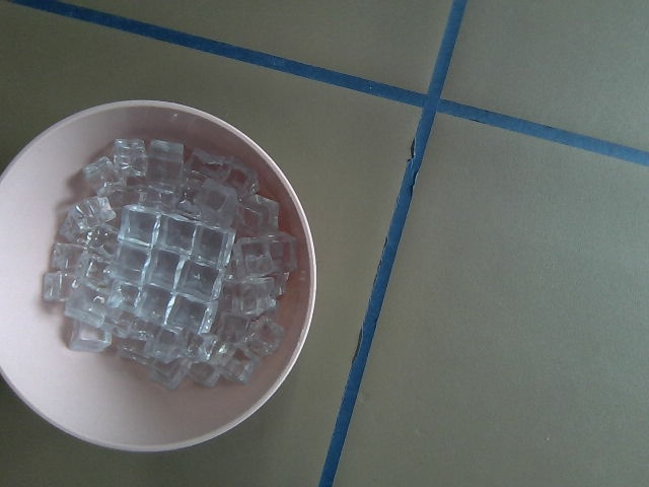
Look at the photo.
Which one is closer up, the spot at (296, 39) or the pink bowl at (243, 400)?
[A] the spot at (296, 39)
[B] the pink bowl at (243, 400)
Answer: [B] the pink bowl at (243, 400)
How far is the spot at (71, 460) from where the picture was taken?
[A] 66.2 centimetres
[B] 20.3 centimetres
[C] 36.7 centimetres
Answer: [C] 36.7 centimetres
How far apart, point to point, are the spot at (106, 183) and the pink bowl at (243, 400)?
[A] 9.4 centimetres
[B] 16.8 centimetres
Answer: [B] 16.8 centimetres
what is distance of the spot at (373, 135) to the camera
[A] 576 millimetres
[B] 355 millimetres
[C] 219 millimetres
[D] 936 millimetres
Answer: [B] 355 millimetres
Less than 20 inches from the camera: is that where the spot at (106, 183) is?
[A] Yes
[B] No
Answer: [A] Yes
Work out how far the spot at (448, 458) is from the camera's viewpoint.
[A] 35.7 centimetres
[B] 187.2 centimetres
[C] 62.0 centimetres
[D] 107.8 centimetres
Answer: [A] 35.7 centimetres
